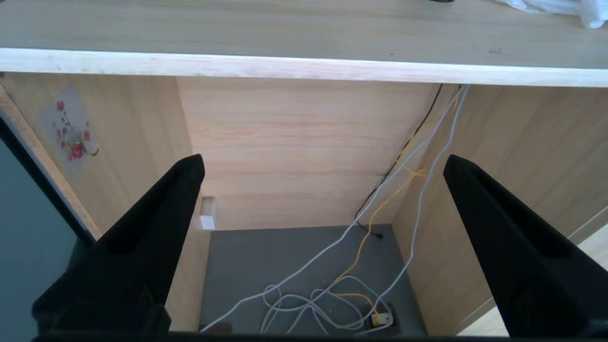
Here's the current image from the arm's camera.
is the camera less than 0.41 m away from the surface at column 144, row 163 No.
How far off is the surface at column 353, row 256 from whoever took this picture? Roughly 120.7 cm.
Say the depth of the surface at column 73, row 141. Roughly 37.2 cm.
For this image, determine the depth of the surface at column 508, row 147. Roughly 72.2 cm.
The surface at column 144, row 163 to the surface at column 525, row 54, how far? Roughly 58.0 cm.
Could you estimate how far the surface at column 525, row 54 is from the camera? Roughly 31.5 cm.
